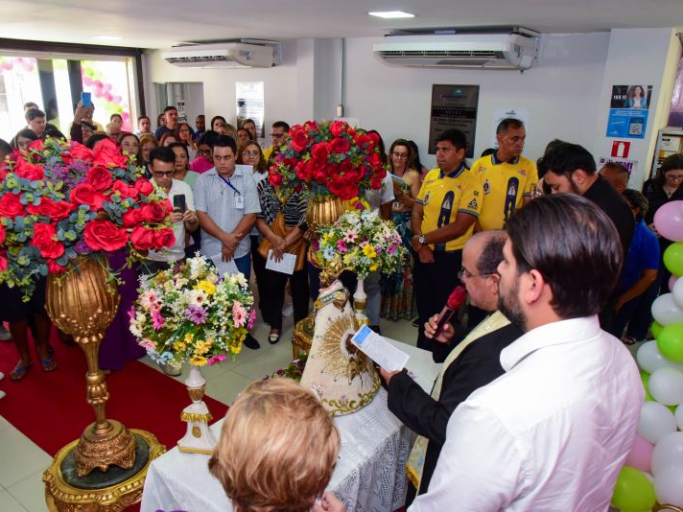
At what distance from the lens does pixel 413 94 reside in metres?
6.54

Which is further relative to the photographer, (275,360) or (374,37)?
(374,37)

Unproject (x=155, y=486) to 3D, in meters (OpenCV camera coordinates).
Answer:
(-0.63, 0.78, 1.74)

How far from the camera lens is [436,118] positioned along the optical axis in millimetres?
6363

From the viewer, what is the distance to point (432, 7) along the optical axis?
410 cm

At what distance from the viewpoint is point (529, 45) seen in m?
5.32

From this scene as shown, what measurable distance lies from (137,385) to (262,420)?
2.79 meters

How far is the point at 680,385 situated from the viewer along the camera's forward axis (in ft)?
7.72

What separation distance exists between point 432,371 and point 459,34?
4247 millimetres

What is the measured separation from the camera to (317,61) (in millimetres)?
7177

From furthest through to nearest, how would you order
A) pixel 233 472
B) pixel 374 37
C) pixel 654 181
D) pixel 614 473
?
pixel 374 37 > pixel 654 181 > pixel 614 473 > pixel 233 472

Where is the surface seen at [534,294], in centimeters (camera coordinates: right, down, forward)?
(38, 8, 100)

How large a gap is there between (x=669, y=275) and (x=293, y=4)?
392 cm

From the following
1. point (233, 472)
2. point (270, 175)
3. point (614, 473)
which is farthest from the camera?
point (270, 175)

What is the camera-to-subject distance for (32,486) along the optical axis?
2513 millimetres

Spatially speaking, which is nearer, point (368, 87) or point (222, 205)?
point (222, 205)

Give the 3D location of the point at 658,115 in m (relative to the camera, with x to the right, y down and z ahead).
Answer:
(3.12, -1.38, 4.95)

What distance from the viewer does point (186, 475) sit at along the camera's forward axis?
1.69 meters

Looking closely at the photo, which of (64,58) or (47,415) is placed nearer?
(47,415)

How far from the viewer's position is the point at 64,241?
1.78 metres

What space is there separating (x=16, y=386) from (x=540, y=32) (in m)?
5.71

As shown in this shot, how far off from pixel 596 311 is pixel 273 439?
2.21 feet

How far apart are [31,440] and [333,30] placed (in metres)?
5.06
